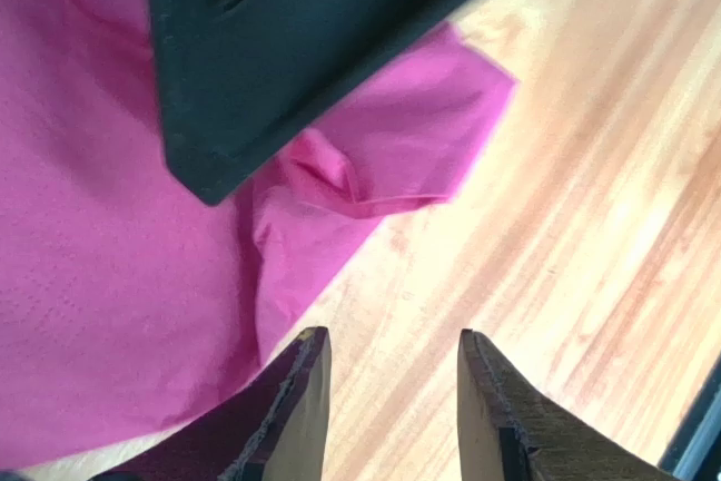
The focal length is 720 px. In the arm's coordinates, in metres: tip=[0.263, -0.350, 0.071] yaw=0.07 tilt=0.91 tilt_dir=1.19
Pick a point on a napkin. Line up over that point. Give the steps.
Napkin: pixel (10, 185)
Going straight down, the gripper lands at: (294, 312)
Error right in the picture ~ -0.068 m
Error up in the picture ~ 0.033 m
Picture right, in the arm's axes = (cos(yaw), sin(yaw)) = (cos(0.07), sin(0.07)) = (0.998, 0.070)
Picture up, in the arm's axes = (-sin(yaw), cos(yaw)) = (-0.070, 0.998)
Move = error right * picture right + error up * picture up = -0.068 * (0.998, 0.070) + 0.033 * (-0.070, 0.998) = (-0.070, 0.028) m
Target = tip + move = (0.263, -0.350) + (-0.070, 0.028) = (0.193, -0.322) m
Distance to move = sqrt((-0.070)**2 + 0.028**2) = 0.075 m
Lined up to begin with (within 0.02 m)? 0.075 >= 0.02, so no
